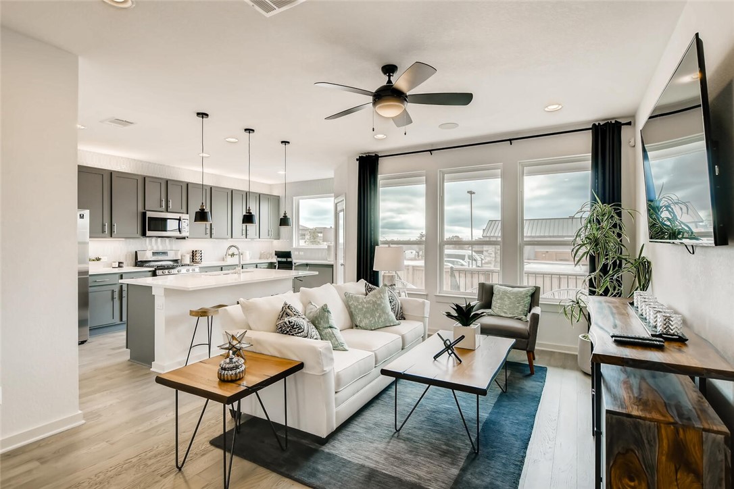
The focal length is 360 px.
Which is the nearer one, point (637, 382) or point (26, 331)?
point (637, 382)

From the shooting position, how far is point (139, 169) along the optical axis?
638cm

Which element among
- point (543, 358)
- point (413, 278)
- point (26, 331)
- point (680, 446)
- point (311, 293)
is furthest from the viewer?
point (413, 278)

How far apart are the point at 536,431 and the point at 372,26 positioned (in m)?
2.99

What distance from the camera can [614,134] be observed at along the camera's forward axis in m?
4.05

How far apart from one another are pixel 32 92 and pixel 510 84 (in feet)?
12.1

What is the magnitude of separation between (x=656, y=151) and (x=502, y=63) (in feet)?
4.19

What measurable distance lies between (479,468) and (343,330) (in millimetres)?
1814

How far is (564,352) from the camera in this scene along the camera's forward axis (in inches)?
175

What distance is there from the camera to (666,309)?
2.05 metres

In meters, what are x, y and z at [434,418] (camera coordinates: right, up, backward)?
(0.52, -1.32, -2.77)

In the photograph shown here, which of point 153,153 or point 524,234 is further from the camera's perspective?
point 153,153

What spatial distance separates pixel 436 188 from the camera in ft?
17.5

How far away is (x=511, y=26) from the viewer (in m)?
2.38

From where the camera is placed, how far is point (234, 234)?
7.78 meters

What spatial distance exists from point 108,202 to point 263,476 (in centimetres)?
540

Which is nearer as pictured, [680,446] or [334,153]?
[680,446]

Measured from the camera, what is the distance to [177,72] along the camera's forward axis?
2.99m

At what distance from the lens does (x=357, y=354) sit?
2.87m

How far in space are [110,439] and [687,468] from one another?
3183 millimetres

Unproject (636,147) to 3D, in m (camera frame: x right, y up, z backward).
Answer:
(2.91, 1.05, -3.94)

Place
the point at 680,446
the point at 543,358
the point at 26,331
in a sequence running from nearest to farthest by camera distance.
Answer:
1. the point at 680,446
2. the point at 26,331
3. the point at 543,358

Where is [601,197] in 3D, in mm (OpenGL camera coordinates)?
(2629, 527, -4090)
